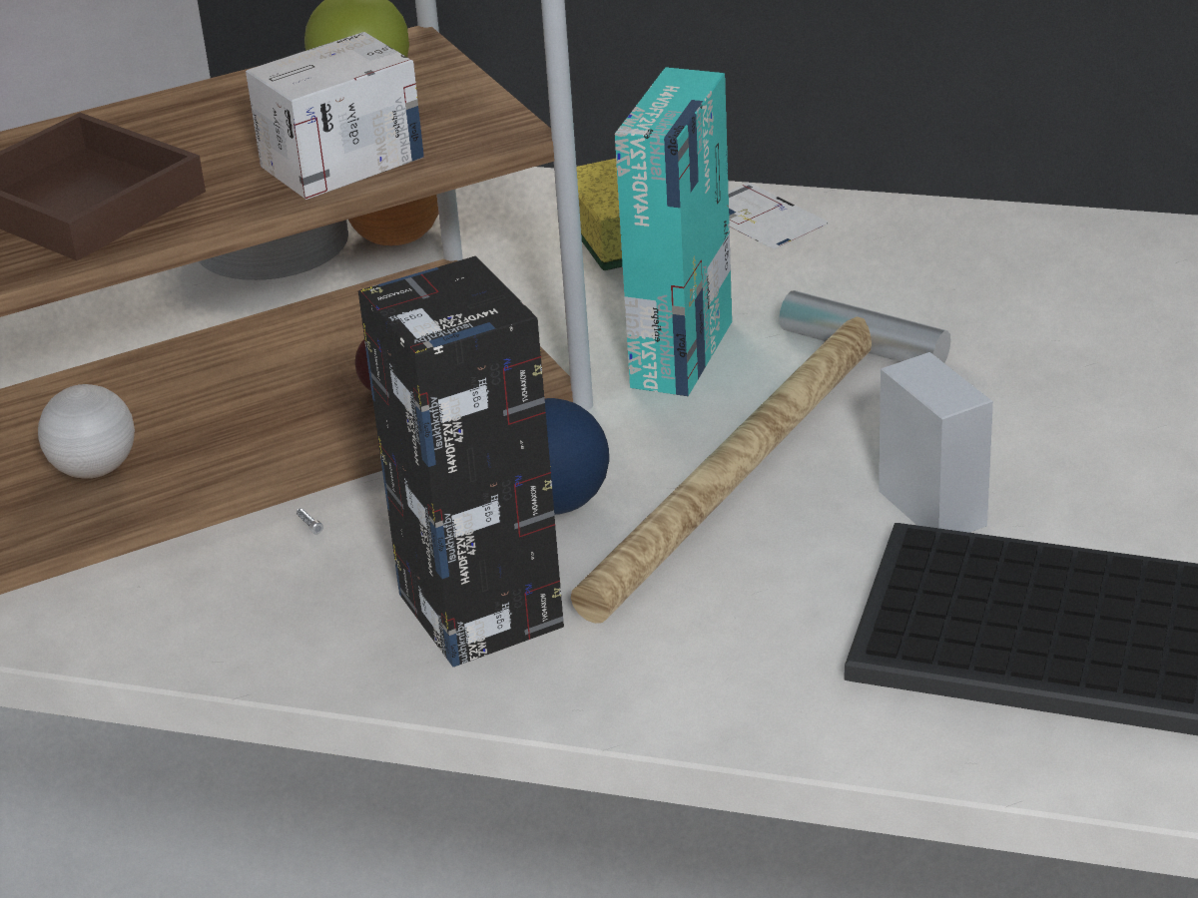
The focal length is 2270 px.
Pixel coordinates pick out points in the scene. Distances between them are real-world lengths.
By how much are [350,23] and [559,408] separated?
26.9 centimetres

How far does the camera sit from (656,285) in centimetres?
139.5

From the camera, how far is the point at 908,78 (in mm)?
1828

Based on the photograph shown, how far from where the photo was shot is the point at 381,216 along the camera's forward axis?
1581 millimetres

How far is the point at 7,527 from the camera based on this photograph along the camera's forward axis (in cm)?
133.7

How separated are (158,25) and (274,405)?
2.37 m

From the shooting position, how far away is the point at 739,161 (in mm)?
1911

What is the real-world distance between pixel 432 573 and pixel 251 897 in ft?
2.98

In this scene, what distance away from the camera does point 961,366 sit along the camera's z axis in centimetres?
144.4

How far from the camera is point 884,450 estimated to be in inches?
51.74

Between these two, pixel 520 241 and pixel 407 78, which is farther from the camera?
pixel 520 241

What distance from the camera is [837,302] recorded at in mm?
1468

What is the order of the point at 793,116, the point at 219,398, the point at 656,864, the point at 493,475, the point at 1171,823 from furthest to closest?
the point at 656,864, the point at 793,116, the point at 219,398, the point at 493,475, the point at 1171,823

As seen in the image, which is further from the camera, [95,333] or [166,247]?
[95,333]

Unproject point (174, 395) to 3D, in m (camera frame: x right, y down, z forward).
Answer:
(-0.271, -0.034, 1.447)

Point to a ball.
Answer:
(86,431)

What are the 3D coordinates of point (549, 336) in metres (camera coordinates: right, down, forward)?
(-0.033, -0.075, 1.504)

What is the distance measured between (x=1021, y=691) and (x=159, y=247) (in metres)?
0.52
